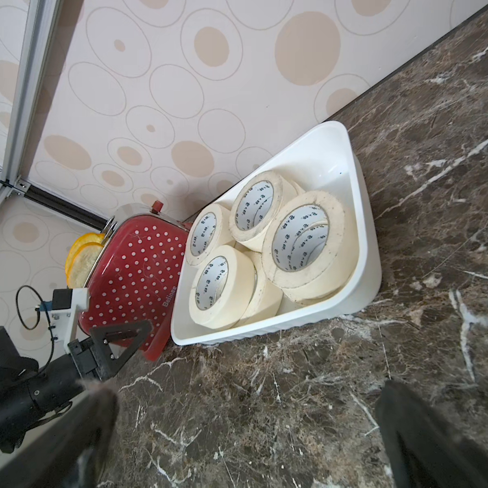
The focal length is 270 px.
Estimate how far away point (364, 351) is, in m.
0.287
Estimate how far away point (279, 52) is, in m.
0.451
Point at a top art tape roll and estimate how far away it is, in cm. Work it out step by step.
Position in the image: (325, 256)
Edge pixels: (277, 286), (345, 208)
Size in the image = √((345 - 277)² + (286 - 208)²) = 103 px
Physical size ≈ 10.6 cm
Depth = focal length × physical size / size in the image = 270 × 10.6 / 103 = 27.8 cm
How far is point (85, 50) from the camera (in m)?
0.483
